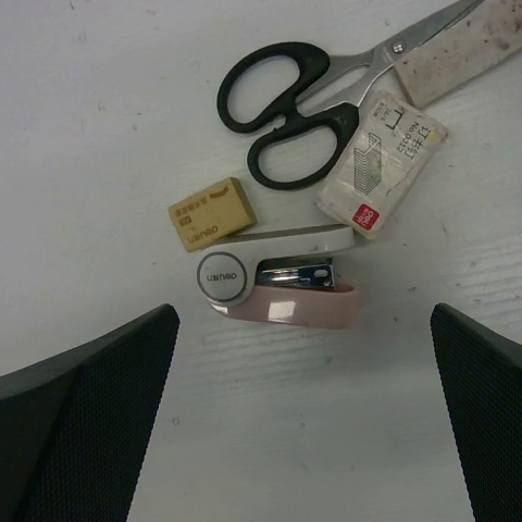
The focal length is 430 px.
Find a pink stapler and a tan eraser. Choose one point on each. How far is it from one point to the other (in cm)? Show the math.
Pink stapler: pixel (277, 288), depth ~ 17.0 cm
Tan eraser: pixel (212, 214), depth ~ 18.0 cm
Gap in the image plane ~ 4.2 cm
Depth gap = 18.0 - 17.0 = 1.0 cm
Straight-line distance = sqrt(gap in the image plane**2 + depth gap**2) = sqrt(4.2**2 + 1.0**2) = 4.3 cm
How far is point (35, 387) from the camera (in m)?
0.081
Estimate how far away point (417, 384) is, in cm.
19.3
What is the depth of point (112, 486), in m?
0.105
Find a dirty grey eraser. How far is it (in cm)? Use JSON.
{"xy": [468, 49], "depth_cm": 16.1}
